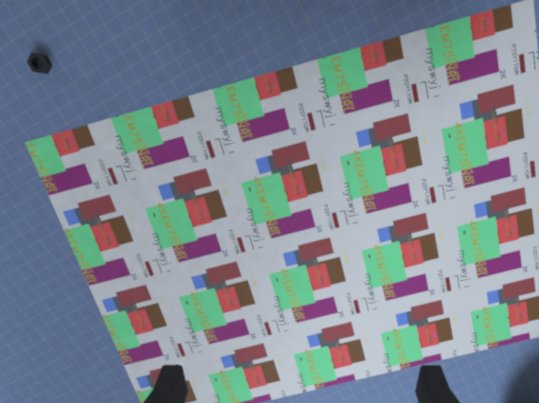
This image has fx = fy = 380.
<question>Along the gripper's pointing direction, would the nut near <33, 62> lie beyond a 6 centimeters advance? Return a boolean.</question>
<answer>true</answer>
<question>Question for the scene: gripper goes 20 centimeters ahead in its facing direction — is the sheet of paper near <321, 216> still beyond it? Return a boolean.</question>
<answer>false</answer>
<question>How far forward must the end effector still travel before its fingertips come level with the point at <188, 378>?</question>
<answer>8.5 centimeters</answer>
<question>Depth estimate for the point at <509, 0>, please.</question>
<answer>20.6 centimeters</answer>
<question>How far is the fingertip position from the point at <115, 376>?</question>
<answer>18.6 centimeters</answer>
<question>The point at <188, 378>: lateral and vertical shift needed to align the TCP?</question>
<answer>7.7 centimeters left, then 10.7 centimeters down</answer>
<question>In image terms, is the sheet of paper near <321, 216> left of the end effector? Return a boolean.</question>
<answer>false</answer>
